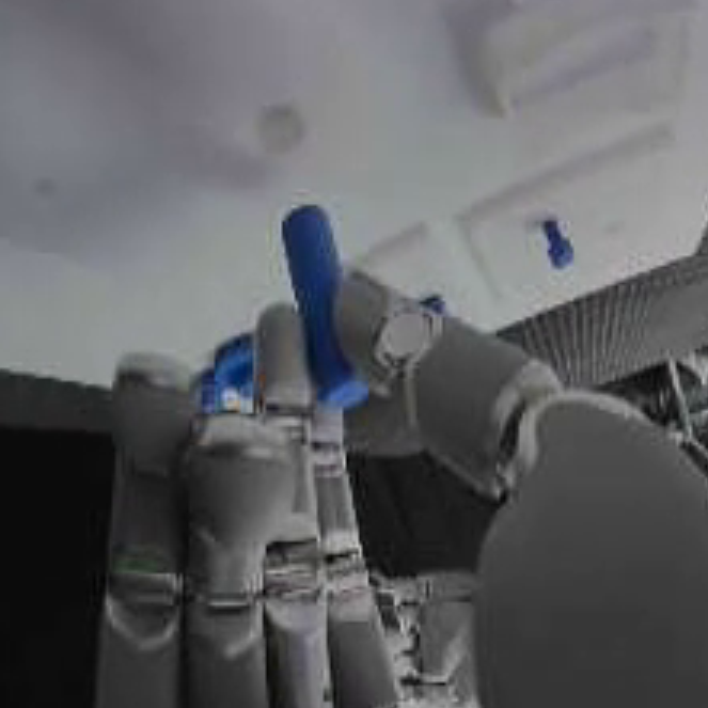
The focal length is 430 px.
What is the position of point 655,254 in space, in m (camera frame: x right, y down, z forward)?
(0.218, -0.070, 0.271)

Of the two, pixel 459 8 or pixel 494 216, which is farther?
pixel 494 216

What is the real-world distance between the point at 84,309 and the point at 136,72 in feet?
0.38

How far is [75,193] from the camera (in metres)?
0.14

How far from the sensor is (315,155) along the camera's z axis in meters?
0.16

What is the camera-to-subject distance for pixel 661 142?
168 mm

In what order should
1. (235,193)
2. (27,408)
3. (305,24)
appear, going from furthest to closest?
(27,408), (235,193), (305,24)

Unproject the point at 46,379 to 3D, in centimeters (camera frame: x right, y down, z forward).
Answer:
(-18.7, 0.3, 22.9)

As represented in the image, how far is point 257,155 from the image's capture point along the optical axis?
5.98 inches

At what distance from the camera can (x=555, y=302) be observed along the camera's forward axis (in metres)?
0.32

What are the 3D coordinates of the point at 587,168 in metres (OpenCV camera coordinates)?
(0.105, -0.075, 0.180)

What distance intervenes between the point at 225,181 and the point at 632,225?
0.23m

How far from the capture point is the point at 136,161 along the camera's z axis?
13.4 centimetres

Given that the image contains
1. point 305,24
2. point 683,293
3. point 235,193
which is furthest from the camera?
point 683,293

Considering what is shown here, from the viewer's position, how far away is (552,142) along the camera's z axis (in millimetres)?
169

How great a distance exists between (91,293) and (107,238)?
0.04m

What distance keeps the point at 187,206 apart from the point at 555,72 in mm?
141

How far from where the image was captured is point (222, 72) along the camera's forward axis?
12.0 cm

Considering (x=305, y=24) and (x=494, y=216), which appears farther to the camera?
(x=494, y=216)

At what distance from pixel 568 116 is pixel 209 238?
15.3cm

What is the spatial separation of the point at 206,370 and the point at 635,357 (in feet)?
1.89

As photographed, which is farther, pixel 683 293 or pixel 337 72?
pixel 683 293

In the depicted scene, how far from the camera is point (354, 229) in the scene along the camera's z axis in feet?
0.66
